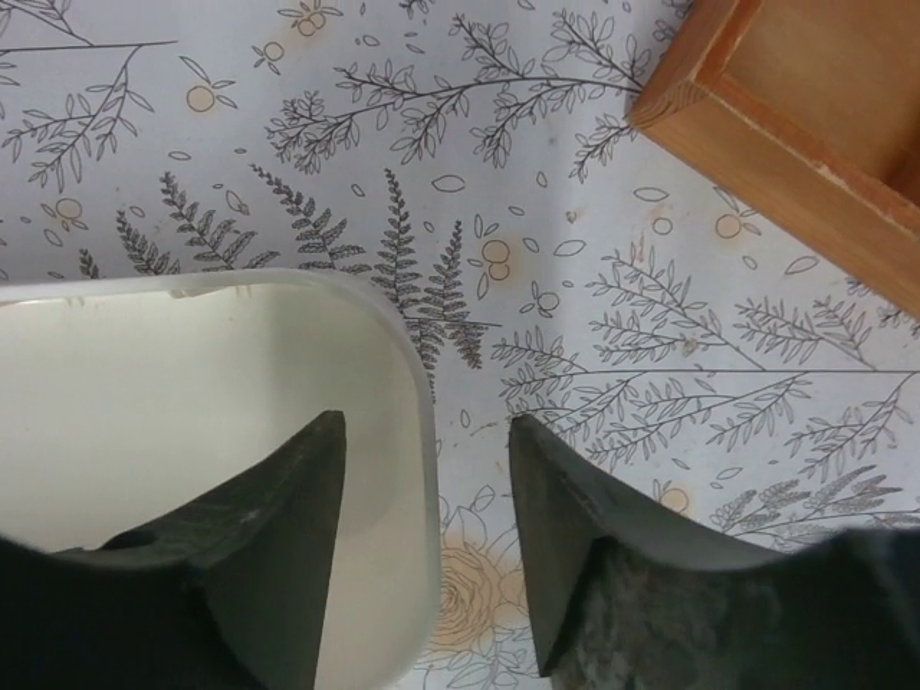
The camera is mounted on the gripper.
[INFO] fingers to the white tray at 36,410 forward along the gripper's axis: 3.5 cm
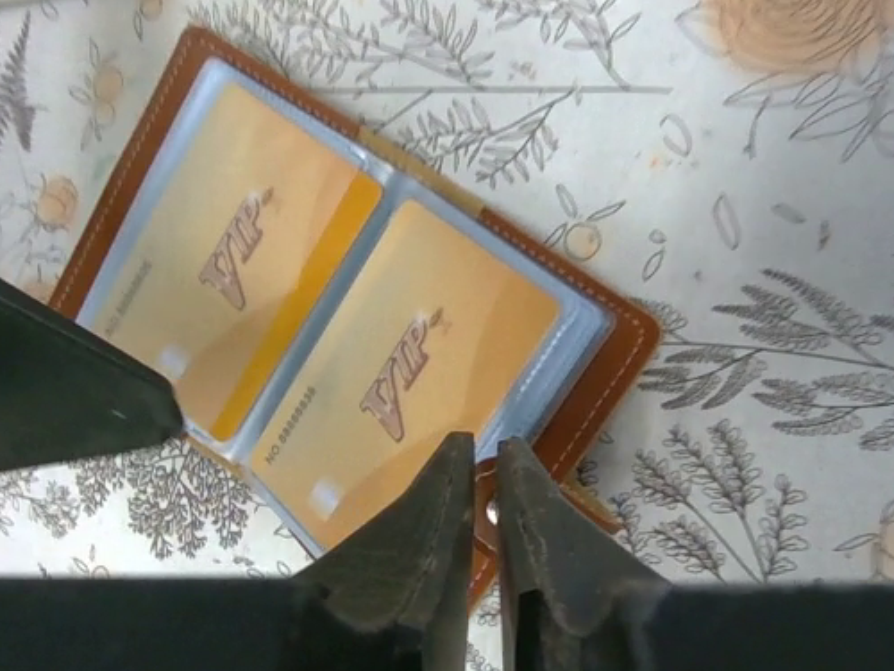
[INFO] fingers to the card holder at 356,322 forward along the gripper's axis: 5.3 cm
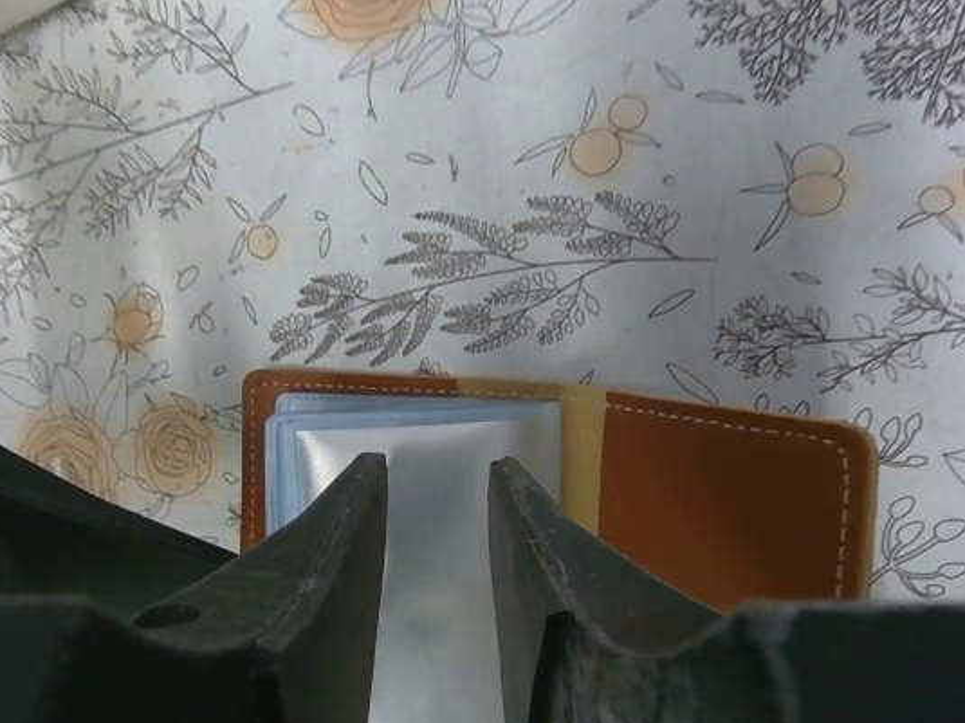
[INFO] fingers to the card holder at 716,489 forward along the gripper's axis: 0.8 cm
